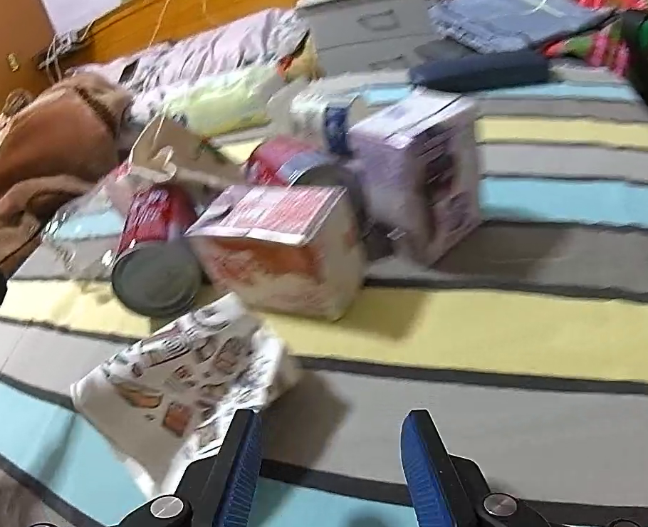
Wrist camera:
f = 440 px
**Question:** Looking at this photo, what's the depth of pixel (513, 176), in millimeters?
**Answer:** In camera coordinates, pixel (513, 176) has a depth of 254 mm.

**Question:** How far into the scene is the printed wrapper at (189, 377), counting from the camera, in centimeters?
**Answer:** In camera coordinates, the printed wrapper at (189, 377) has a depth of 15.9 cm.

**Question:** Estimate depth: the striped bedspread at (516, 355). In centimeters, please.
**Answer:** The striped bedspread at (516, 355) has a depth from the camera of 15.8 cm.

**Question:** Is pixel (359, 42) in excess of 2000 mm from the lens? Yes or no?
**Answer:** No

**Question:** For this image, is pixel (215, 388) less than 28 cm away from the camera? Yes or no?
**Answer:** Yes

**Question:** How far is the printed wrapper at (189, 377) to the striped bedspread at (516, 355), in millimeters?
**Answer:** The actual distance between the printed wrapper at (189, 377) and the striped bedspread at (516, 355) is close to 128 mm.

